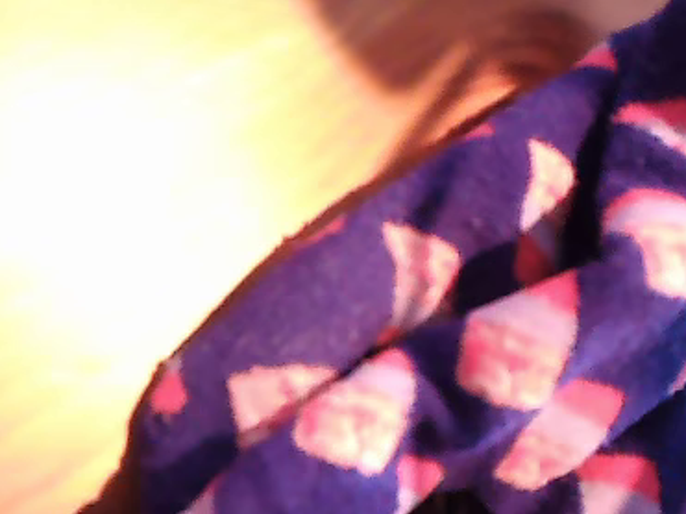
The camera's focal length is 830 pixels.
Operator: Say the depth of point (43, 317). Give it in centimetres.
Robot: Depth: 10.4 cm.
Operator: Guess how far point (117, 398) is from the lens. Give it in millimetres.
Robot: 108 mm or so.
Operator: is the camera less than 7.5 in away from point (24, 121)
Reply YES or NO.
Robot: YES.
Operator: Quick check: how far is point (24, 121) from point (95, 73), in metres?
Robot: That's roughly 0.010 m.
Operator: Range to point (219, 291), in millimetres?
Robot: It's 114 mm away.
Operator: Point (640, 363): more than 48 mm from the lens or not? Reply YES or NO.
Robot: YES.
